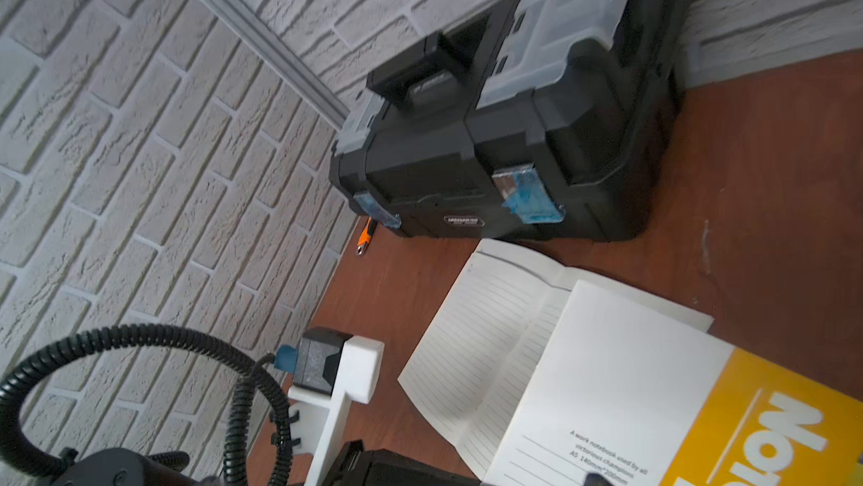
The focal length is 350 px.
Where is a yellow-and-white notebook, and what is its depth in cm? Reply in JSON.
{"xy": [722, 439], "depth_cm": 17.4}
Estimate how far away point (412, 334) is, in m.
0.527
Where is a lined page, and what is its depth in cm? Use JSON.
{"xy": [493, 299], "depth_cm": 43.4}
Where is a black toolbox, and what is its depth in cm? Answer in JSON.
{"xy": [507, 132], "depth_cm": 29.8}
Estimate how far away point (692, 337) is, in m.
0.183
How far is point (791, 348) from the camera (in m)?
0.251
